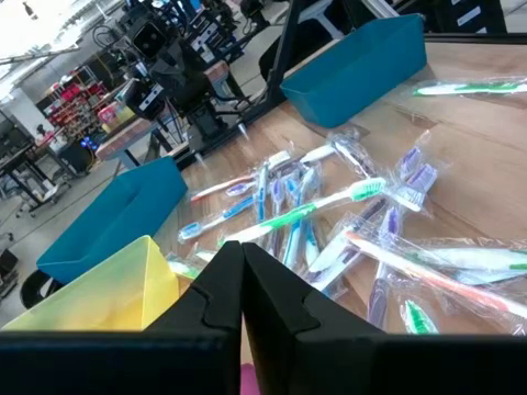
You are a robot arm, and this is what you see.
By how much, and which way, is the yellow bin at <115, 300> off to the side of the gripper (centimetres)? Format: JSON Count right as positive. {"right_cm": -14.4}
What lateral correction lines the TCP up with the green toothbrush at <369, 187> (centimetres)? Format: JSON Count right as positive. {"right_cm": 13.7}
How much farther forward along the tool axis is the green toothbrush at <369, 187> than the fingertips (centimetres)? Format: JSON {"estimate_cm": 22.6}
Teleop check — nudging the hand 20 centimetres forward, would it still be short of the yellow bin? Format: JSON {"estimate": true}
How far above or below the gripper's pointing line does the yellow bin sit in the in-hand camera (centimetres)? Format: JSON Positive means down. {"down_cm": 23.4}
